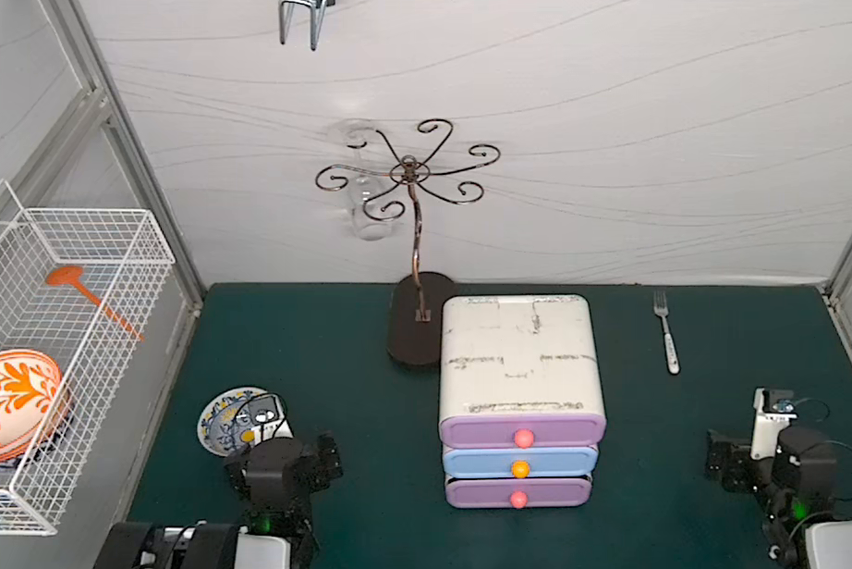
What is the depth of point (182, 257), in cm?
116.0
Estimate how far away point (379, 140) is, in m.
0.98
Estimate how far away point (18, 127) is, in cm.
80.3
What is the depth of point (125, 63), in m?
0.93
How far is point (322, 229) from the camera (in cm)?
115.7
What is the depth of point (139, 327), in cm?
74.4
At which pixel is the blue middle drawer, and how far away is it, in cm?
(457, 463), 86.8 cm
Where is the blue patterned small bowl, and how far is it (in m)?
(215, 419), 1.003 m
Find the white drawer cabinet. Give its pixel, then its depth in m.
(521, 353), 0.848 m
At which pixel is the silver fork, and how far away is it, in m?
(661, 299), 1.215 m
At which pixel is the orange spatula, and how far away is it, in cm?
(64, 276), 79.5 cm
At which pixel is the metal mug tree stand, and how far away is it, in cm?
(421, 306), 114.4 cm
